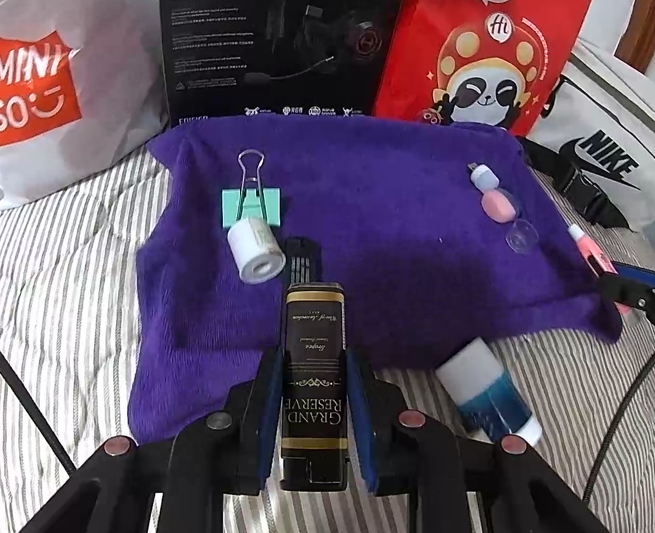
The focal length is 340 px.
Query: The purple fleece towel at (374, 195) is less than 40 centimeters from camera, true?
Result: yes
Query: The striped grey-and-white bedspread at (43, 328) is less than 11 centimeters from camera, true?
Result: no
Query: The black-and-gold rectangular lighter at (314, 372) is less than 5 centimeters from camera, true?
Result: no
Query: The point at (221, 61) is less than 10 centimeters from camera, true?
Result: no
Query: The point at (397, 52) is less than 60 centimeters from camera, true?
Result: yes
